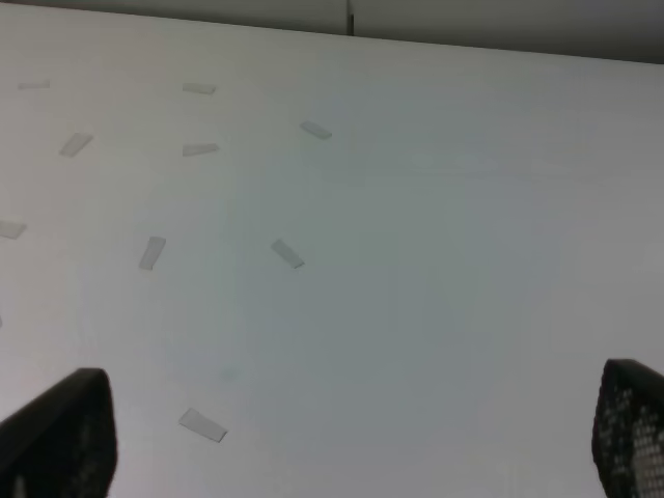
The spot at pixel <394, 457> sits 383 millimeters from the camera.
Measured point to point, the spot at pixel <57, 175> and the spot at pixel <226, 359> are 241 millimeters apart.
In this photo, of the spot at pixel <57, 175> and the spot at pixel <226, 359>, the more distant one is the spot at pixel <57, 175>.
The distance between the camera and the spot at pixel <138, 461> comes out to 382 millimeters.
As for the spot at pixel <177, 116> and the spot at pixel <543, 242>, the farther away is the spot at pixel <177, 116>.
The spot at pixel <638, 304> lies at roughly 454 millimeters from the camera.
